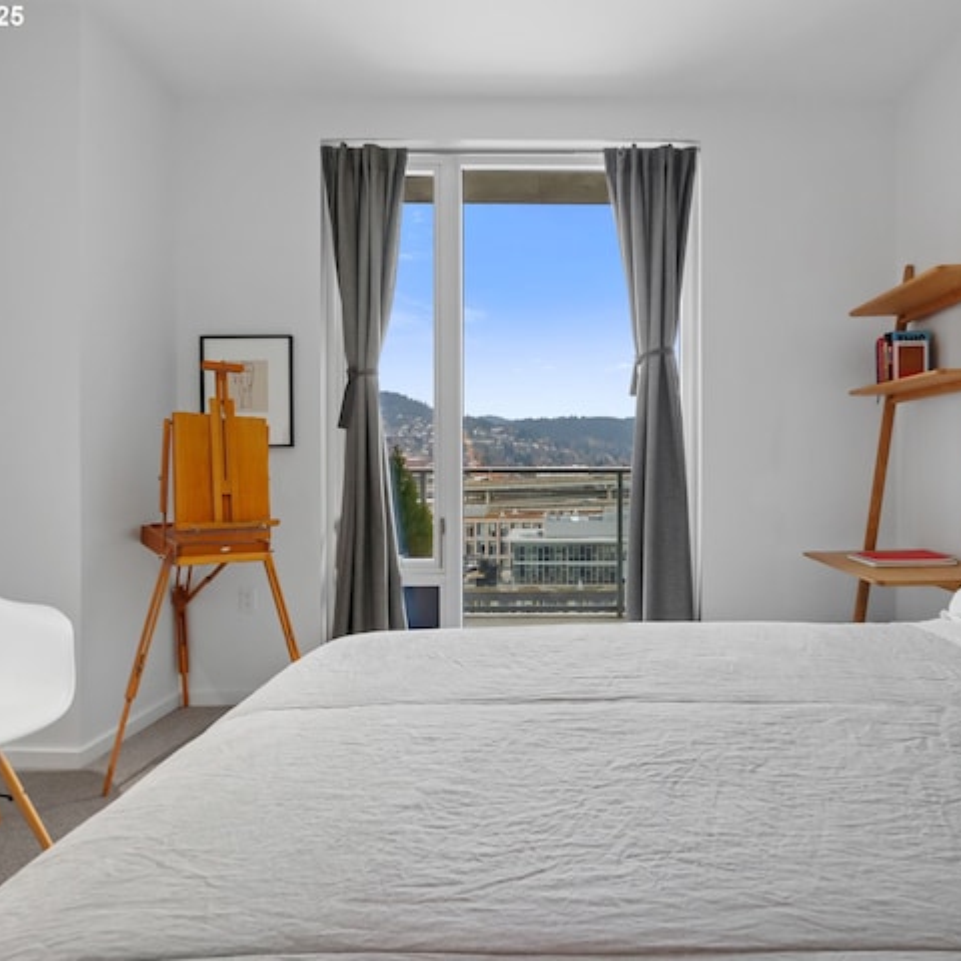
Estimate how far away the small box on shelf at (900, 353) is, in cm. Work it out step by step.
Edges: (875, 356), (932, 356)
Physical size ≈ 22.8 cm
Size in the image = 932 - 875 = 57 px
Focal length ≈ 800 px
Depth = focal length · physical size / size in the image = 800 · 22.8 / 57 = 320.0 cm
